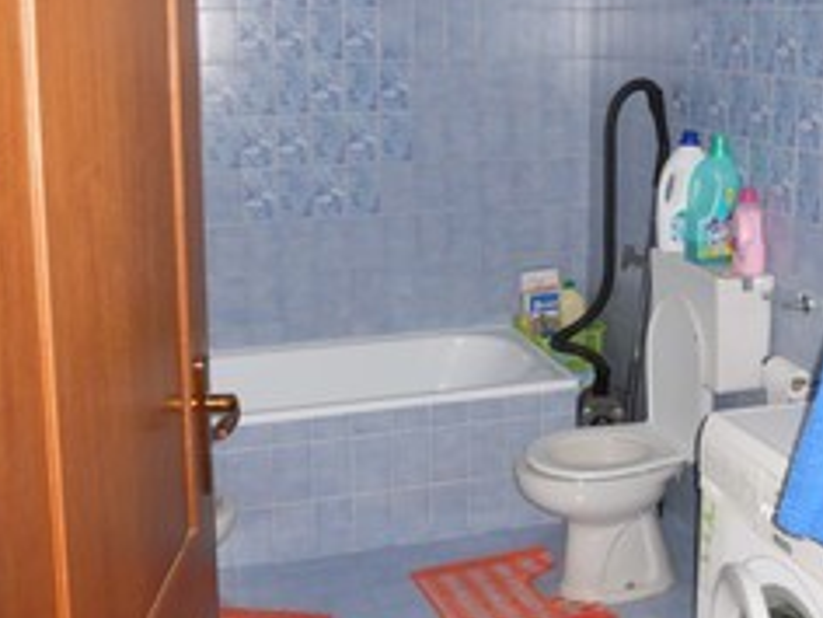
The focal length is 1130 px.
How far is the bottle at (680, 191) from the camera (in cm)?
326.3
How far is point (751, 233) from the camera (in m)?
3.002
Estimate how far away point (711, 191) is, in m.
3.088
